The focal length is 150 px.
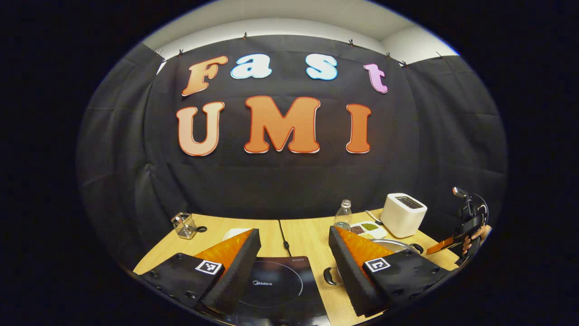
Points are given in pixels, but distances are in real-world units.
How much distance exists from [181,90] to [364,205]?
1.354m

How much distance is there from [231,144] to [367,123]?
2.364 feet

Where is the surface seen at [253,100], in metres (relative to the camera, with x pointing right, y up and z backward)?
(-0.177, 0.359, -0.632)

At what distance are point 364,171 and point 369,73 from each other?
0.716m

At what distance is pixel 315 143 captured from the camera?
68.2 cm

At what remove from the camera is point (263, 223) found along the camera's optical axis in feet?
2.153

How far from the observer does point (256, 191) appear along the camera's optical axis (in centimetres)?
71.6

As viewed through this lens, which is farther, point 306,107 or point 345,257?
point 306,107

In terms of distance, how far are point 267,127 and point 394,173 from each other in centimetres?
76.8

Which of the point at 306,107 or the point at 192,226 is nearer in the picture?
the point at 192,226

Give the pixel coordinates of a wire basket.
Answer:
[184,225]

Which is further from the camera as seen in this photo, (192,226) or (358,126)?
(358,126)

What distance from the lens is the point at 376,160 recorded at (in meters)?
0.691

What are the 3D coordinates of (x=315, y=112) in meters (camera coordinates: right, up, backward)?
(0.125, 0.293, -0.659)

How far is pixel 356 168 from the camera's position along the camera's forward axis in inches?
27.47

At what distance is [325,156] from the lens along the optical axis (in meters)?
0.691

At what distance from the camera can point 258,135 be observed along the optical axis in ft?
2.183

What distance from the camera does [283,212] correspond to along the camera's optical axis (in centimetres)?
73.3
